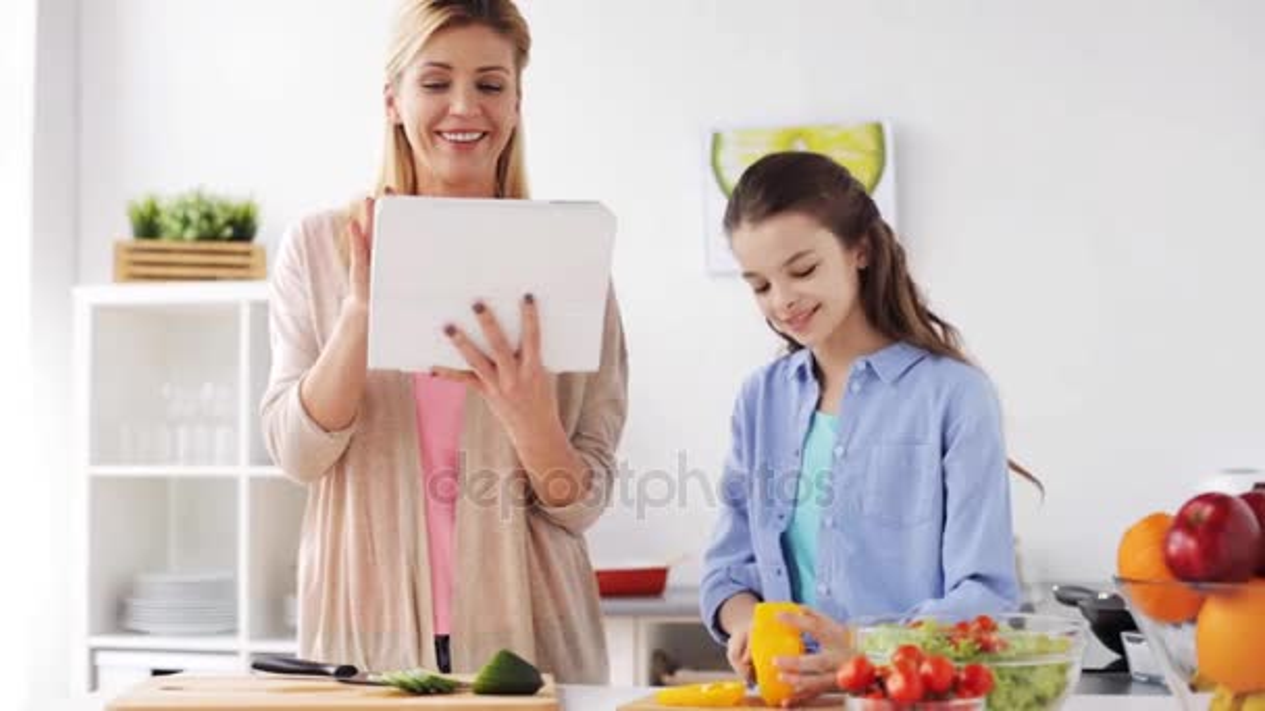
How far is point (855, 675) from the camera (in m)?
1.112
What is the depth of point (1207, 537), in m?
1.027
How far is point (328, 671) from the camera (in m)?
1.597
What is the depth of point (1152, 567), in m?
1.063
